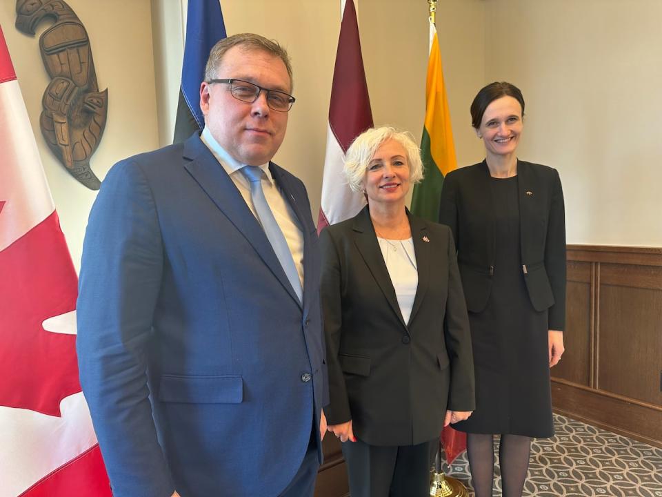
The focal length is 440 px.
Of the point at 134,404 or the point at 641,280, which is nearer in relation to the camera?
the point at 134,404

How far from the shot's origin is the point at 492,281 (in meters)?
1.77

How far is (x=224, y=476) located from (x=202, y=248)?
476 mm

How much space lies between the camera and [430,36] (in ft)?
8.36

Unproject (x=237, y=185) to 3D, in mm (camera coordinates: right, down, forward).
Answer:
(-213, -144, 1014)

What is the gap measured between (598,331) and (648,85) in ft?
5.15

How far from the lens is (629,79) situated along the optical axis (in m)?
2.76

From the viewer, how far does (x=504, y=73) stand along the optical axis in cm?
342

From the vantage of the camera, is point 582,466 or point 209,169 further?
point 582,466

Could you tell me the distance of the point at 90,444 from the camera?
134 centimetres

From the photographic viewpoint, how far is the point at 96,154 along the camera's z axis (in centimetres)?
170

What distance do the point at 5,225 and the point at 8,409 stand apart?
492 millimetres

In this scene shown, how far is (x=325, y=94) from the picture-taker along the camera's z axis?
2.26m

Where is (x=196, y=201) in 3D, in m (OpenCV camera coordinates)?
(-0.27, -0.09, 0.88)

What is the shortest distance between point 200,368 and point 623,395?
118 inches

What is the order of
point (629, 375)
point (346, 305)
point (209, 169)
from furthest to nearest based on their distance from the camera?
1. point (629, 375)
2. point (346, 305)
3. point (209, 169)

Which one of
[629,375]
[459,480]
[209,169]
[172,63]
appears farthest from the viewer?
[629,375]

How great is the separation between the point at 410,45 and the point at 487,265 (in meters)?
1.85

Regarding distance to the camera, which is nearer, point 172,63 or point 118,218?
point 118,218

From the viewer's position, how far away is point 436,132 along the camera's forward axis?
8.29ft

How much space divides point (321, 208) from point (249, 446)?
4.40 feet

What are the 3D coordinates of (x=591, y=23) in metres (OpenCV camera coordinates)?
(1.71, -1.47, 2.92)

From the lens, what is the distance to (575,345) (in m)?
3.10
